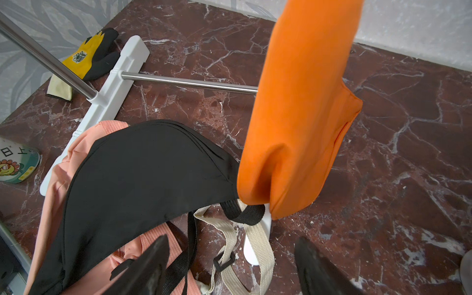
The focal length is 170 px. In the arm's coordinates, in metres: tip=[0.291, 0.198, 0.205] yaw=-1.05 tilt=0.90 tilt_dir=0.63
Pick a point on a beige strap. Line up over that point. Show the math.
Beige strap: at (255, 242)
Where the gripper would land: (245, 235)
Error right in the picture: about 0.014 m
Error up in the picture: about -0.008 m
Picture right, in the arm's axes = (cos(yaw), sin(yaw)) = (cos(-1.05), sin(-1.05)) = (0.498, -0.867)
Picture up, in the arm's axes = (-sin(yaw), cos(yaw)) = (0.867, 0.498)
Move = error right * picture right + error up * picture up = 0.014 * (0.498, -0.867) + (-0.008) * (0.867, 0.498) = (0.000, -0.016) m
Target = tip + move = (0.291, 0.198) + (0.000, -0.016) = (0.291, 0.182) m
Distance to move = sqrt(0.000^2 + (-0.016)^2) = 0.016 m
Lined up already (within 0.02 m)? 0.016 < 0.02, so yes
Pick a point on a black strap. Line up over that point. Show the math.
Black strap: at (243, 213)
Where the gripper would land: (245, 235)
Error right in the picture: about 0.001 m
Error up in the picture: about 0.024 m
Picture right, in the arm's axes = (cos(yaw), sin(yaw)) = (cos(-1.05), sin(-1.05)) = (0.498, -0.867)
Picture up, in the arm's axes = (-sin(yaw), cos(yaw)) = (0.867, 0.498)
Move = error right * picture right + error up * picture up = 0.001 * (0.498, -0.867) + 0.024 * (0.867, 0.498) = (0.021, 0.011) m
Target = tip + move = (0.291, 0.198) + (0.021, 0.011) = (0.312, 0.209) m
Distance to move = sqrt(0.021^2 + 0.011^2) = 0.024 m
Lined up already (within 0.02 m)? 0.024 >= 0.02, so no
